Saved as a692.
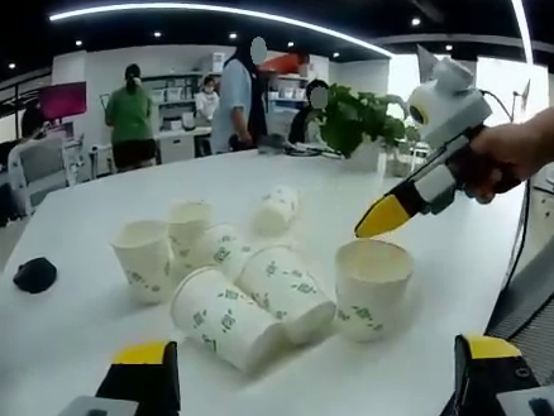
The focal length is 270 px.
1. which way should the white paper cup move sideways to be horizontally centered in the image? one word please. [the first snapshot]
left
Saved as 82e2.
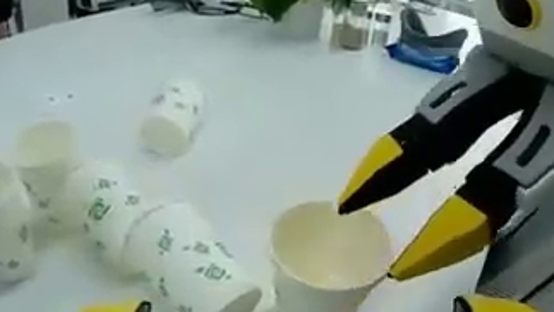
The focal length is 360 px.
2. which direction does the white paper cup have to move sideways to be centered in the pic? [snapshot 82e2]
right
